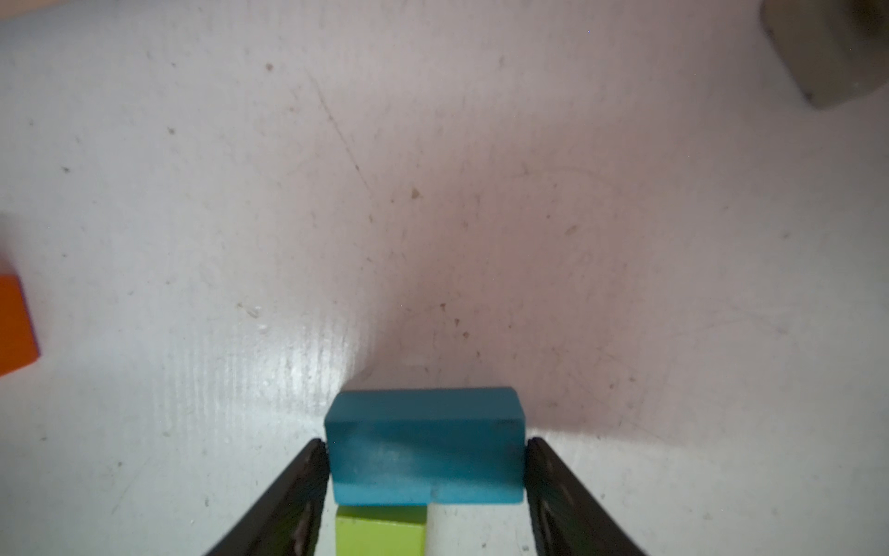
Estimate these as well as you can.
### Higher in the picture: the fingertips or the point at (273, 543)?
the fingertips

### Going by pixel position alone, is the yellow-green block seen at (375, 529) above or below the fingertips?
below

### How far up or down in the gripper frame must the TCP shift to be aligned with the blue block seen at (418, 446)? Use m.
up 0.006

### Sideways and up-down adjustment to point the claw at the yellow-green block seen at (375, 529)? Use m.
left 0.019 and down 0.025

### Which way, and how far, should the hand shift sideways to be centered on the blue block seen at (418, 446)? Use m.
left 0.004

